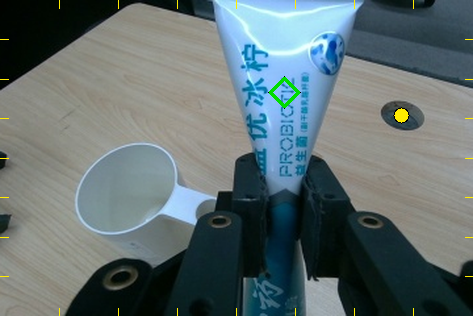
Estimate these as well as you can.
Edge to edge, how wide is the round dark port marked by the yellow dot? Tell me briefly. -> About 49 millimetres across.
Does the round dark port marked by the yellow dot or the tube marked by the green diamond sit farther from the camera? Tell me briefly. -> Farther: the round dark port
